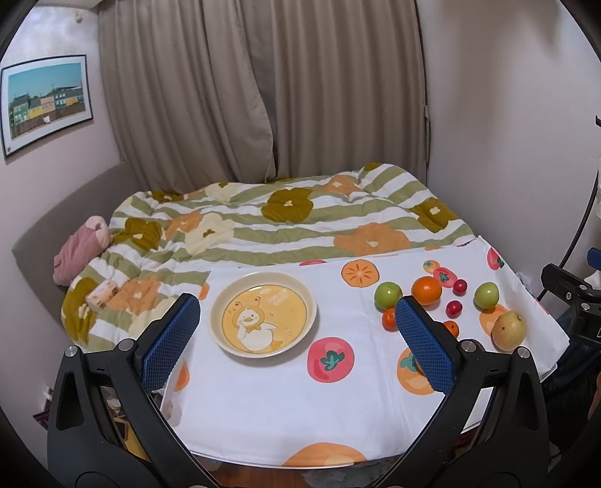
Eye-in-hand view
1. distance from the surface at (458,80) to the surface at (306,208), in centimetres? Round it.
Around 109 cm.
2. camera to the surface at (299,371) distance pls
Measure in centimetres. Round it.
Around 31 cm.
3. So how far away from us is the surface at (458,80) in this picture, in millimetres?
Around 795 mm.
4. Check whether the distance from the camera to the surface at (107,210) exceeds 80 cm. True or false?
True.
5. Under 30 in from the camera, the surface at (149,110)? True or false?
False.
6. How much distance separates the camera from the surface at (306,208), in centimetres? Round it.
Around 104 cm.
